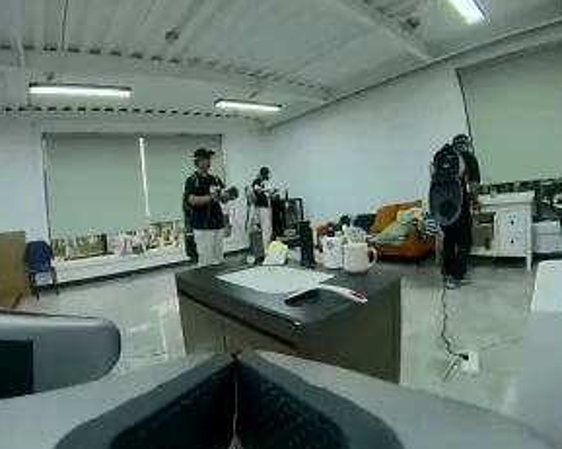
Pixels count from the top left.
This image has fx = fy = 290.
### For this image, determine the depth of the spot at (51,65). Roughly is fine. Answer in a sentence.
That's 2.2 meters.

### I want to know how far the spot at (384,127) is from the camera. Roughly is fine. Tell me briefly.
Roughly 4.4 meters from the viewpoint.

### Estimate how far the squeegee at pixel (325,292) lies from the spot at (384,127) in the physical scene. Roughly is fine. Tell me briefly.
Around 4.2 meters.

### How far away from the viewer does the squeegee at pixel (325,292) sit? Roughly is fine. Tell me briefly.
Maybe 0.8 meters.

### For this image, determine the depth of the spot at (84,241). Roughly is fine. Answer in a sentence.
Its depth is about 4.1 meters.

